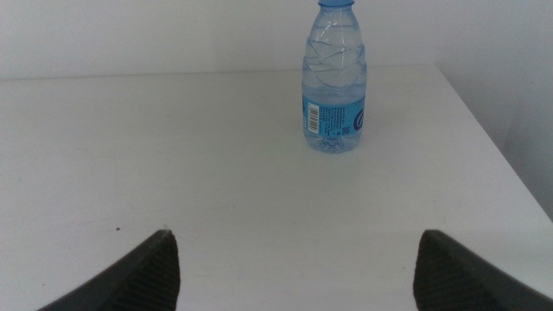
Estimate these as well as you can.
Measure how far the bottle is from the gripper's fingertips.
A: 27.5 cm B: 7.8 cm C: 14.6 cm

A

